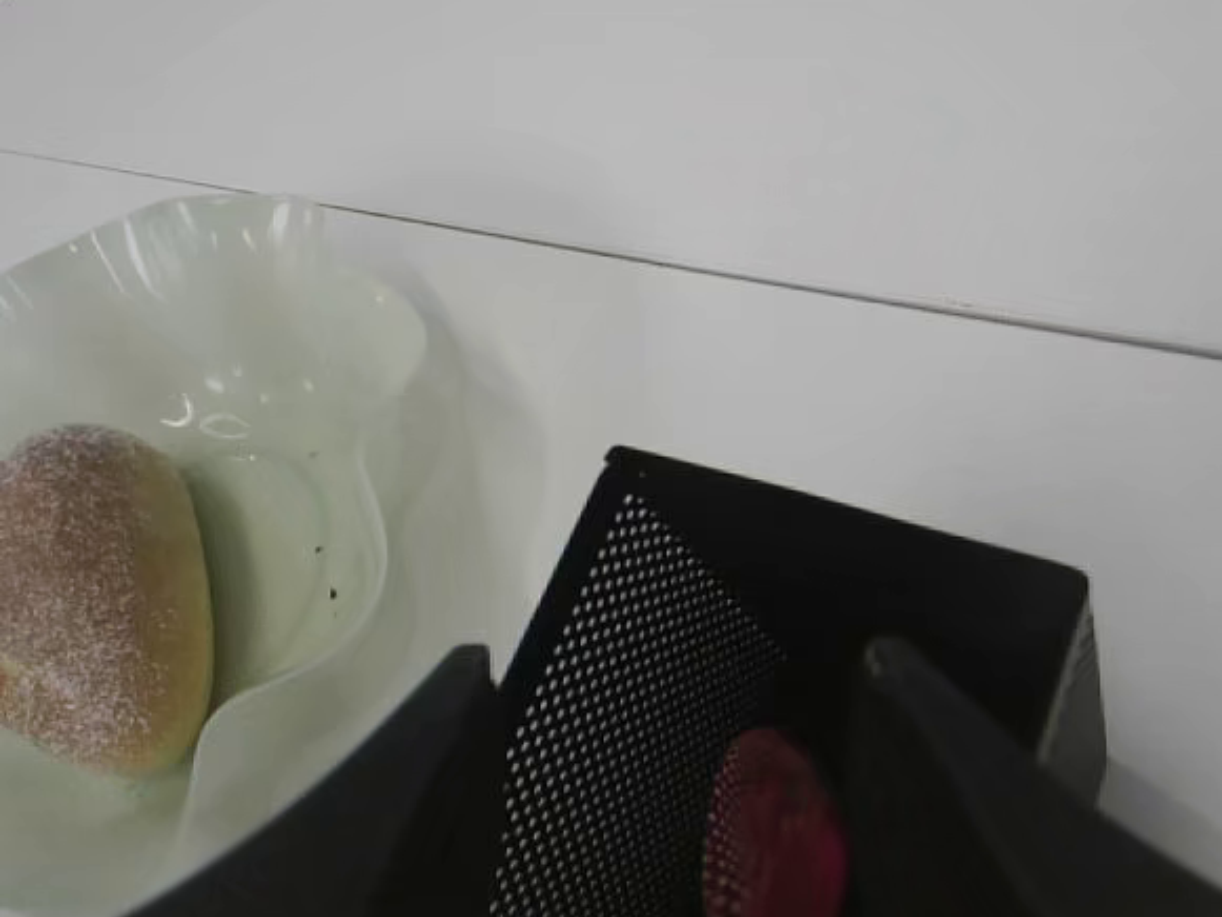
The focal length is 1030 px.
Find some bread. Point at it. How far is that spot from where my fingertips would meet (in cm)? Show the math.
Where the fingertips would meet: pixel (667, 669), depth ≈ 12.1 cm
Bread: pixel (95, 589), depth ≈ 26.7 cm
Ahead = object depth - fingertip depth = 26.7 - 12.1 = 14.6 cm
Right of the fingertips ≈ -14.8 cm
Down from the fingertips ≈ 1.0 cm
Total distance = sqrt(ahead^2 + right^2 + down^2) = sqrt(14.6^2 + (-14.8)^2 + 1.0^2) = 20.8 cm
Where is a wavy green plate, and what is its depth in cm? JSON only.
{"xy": [276, 284], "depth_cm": 33.1}
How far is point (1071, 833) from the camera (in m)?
0.078
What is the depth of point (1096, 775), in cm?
20.0
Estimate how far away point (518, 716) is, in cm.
15.2
